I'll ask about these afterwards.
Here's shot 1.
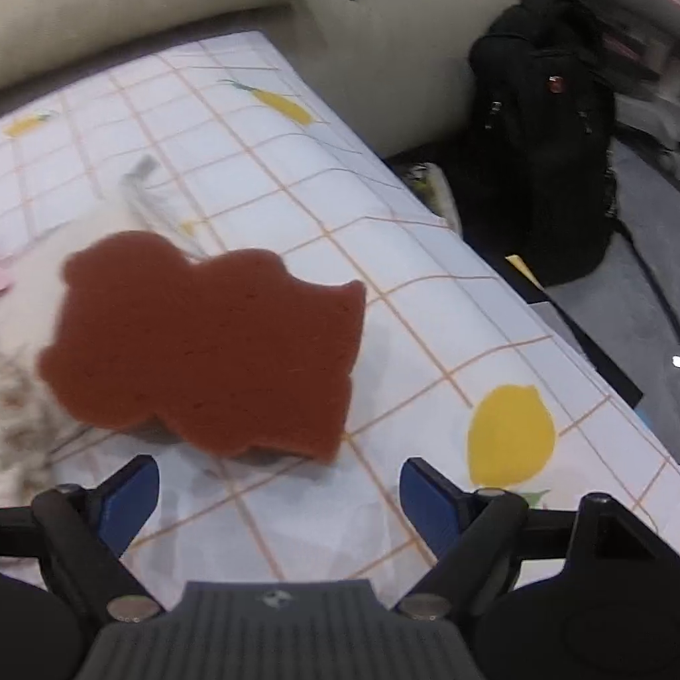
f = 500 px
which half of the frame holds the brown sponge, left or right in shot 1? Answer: left
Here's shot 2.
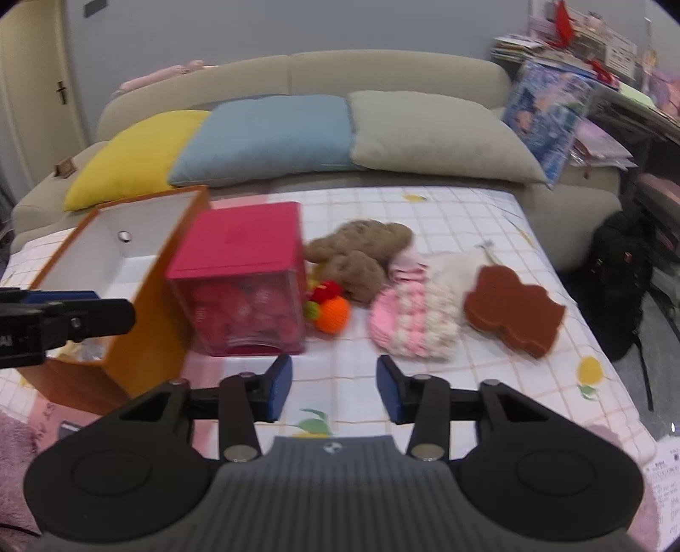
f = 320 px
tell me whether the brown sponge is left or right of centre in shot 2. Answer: right
